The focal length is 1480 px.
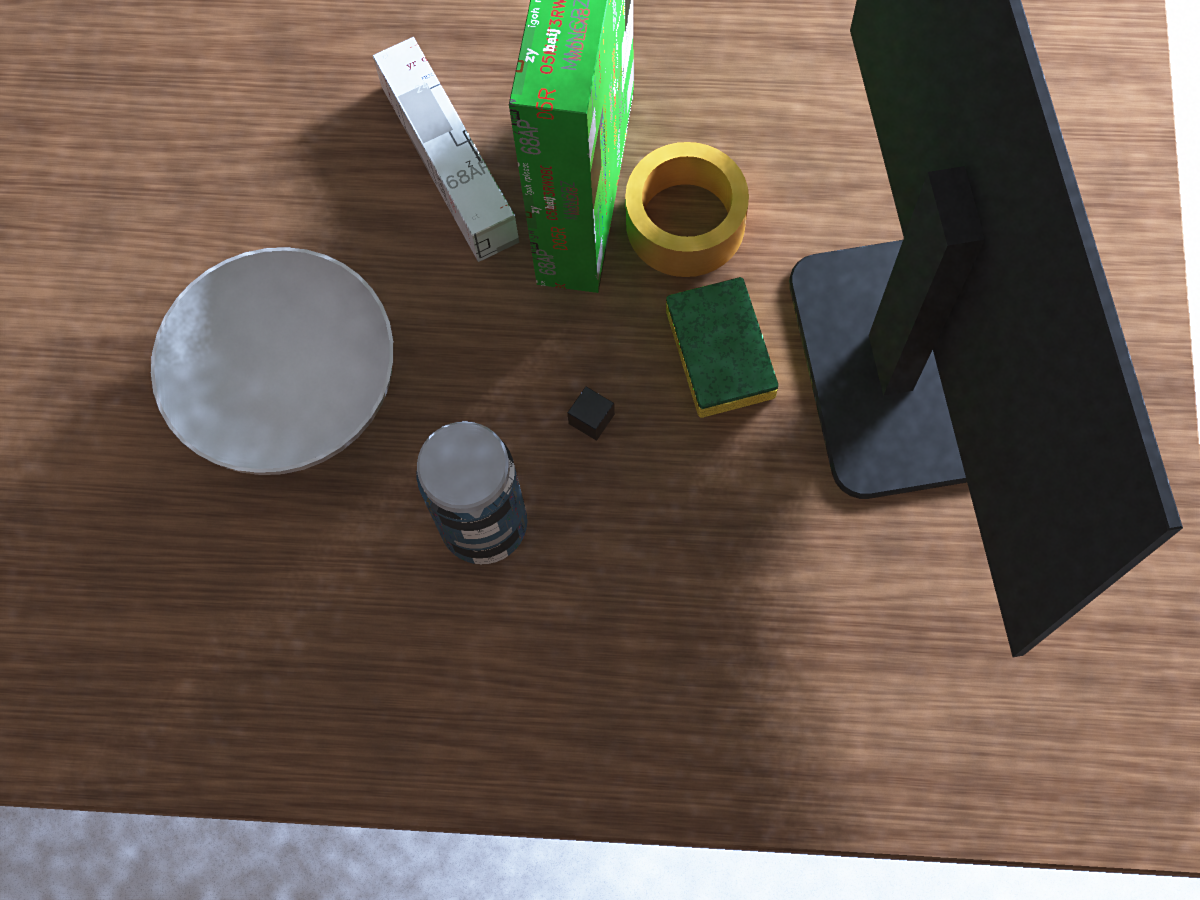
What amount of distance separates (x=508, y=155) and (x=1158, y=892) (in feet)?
3.697

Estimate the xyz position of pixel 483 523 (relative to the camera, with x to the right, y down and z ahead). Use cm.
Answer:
(-8.5, 5.4, 107.8)

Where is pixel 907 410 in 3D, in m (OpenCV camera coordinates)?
(0.252, -0.032, 1.209)

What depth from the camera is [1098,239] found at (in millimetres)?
1266

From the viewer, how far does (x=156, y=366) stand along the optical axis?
118.4 centimetres

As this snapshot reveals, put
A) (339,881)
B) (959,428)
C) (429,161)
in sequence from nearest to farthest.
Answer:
(959,428), (429,161), (339,881)

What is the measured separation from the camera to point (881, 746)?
3.711ft

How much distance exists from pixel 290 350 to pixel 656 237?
32.3 cm

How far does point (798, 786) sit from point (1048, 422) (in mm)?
373

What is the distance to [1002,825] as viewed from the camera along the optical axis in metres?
1.110

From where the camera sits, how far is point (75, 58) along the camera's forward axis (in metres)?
1.354

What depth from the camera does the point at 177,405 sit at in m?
1.197

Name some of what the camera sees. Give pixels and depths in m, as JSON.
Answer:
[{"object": "sponge", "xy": [721, 347], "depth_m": 1.214}, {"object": "monitor", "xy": [984, 320], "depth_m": 0.995}]

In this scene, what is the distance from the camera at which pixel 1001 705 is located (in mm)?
1139

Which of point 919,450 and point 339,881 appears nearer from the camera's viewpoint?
point 919,450

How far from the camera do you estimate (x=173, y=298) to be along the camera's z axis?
4.172 feet

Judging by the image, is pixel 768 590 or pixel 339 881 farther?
pixel 339 881

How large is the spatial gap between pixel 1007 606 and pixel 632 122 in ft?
1.801
